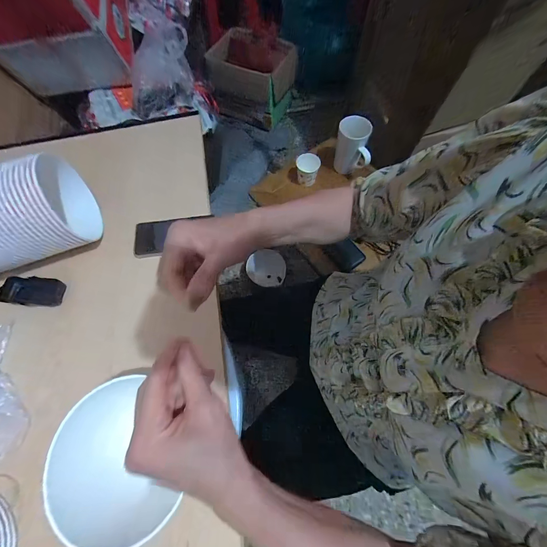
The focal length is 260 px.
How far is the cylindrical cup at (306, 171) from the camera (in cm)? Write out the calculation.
Edges: (308, 152), (308, 186)
Real size ≈ 10.6 cm
Size in the image = 186 - 152 = 34 px
Distance = focal length * real size / size in the image = 260 * 10.6 / 34 = 81.1 cm
